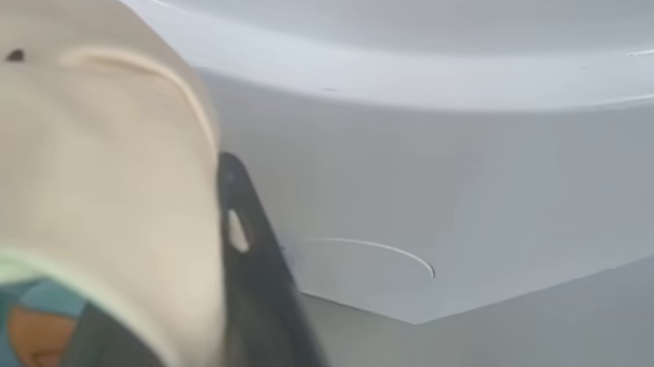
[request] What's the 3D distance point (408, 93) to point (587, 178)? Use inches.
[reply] 3.8 in
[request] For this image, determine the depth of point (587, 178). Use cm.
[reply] 28.6 cm
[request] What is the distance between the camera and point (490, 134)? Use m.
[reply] 0.255 m
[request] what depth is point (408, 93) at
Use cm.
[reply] 23.6 cm
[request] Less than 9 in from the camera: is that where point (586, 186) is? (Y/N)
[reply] N
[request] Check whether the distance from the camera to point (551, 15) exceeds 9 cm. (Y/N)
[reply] Y
